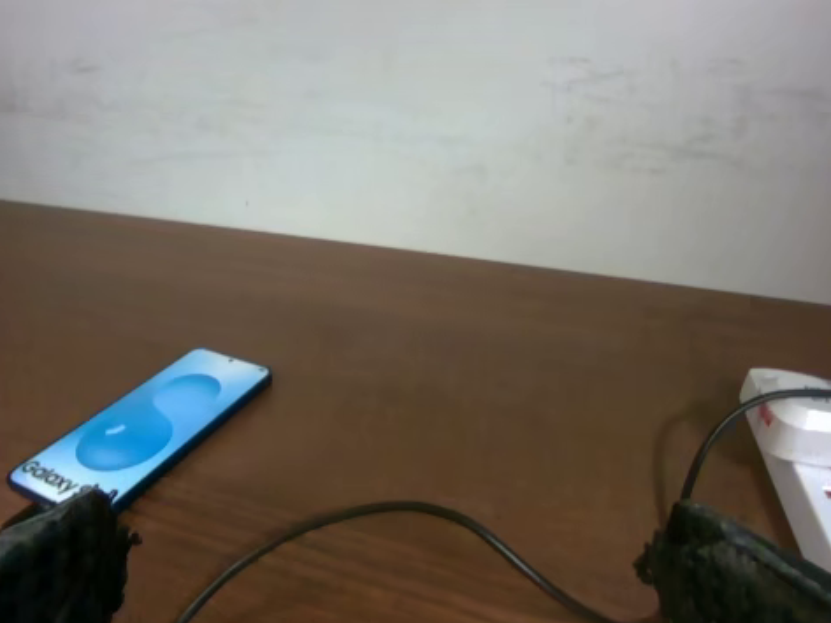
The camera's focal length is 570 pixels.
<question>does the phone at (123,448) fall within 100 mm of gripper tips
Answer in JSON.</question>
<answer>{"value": false}</answer>
